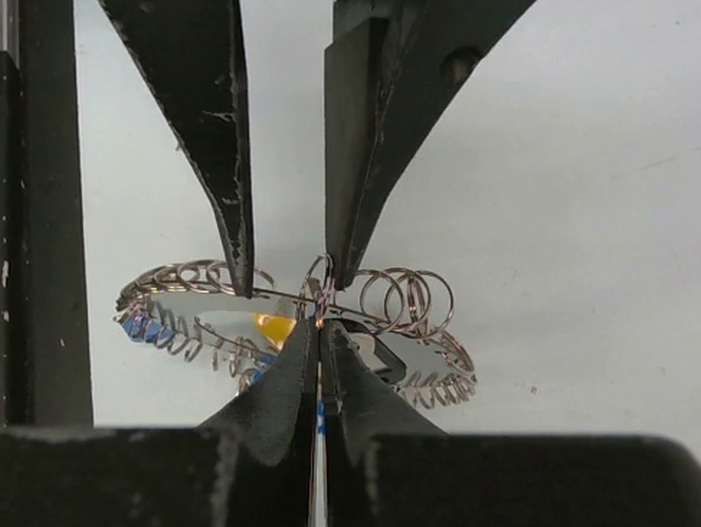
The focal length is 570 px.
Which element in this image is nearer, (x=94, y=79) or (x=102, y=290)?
(x=102, y=290)

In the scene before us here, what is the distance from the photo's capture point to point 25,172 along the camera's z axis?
0.333 m

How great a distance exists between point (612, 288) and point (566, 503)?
37.6 cm

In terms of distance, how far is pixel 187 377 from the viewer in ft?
1.005

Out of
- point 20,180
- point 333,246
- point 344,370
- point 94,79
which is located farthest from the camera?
point 94,79

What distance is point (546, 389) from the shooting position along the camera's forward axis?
343mm

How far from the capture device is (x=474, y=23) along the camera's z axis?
3.99 inches

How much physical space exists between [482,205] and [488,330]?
83 mm

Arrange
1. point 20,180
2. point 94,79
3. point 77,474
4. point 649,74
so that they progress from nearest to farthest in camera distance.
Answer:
point 77,474 < point 20,180 < point 94,79 < point 649,74

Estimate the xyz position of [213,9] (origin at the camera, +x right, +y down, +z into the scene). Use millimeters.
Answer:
(-21, -40, 87)

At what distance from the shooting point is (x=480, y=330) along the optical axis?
347 mm

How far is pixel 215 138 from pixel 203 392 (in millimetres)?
219

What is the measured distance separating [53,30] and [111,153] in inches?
4.07

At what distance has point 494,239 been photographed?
0.367m

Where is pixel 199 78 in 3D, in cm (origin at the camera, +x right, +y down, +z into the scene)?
(-2.7, -3.3, 10.0)

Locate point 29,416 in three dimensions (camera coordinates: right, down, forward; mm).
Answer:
(-173, 83, 292)

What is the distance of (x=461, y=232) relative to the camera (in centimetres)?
36.4

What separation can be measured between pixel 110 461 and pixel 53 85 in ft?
1.274

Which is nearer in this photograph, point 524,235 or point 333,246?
point 333,246

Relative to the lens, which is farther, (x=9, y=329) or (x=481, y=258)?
(x=481, y=258)

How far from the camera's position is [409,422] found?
0.082m

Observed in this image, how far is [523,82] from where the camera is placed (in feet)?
1.351

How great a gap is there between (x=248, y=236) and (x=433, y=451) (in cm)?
11.8
